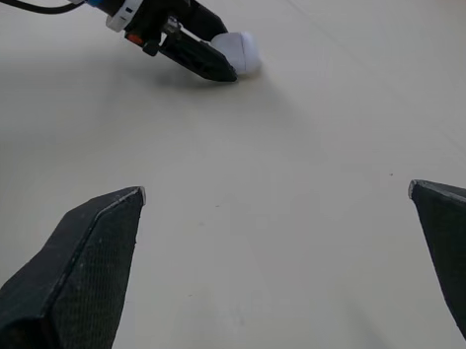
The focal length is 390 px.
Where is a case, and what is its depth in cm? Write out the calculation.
Position in the image: (239, 51)
Edges: (225, 33), (258, 70)
Size in pixels = √((258 - 225)² + (70 - 33)²) = 50 px
Actual size ≈ 4.7 cm
Depth = focal length × actual size / size in pixels = 390 × 4.7 / 50 = 36.7 cm
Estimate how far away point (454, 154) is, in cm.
30.9
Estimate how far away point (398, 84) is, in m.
0.377
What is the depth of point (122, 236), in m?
0.086
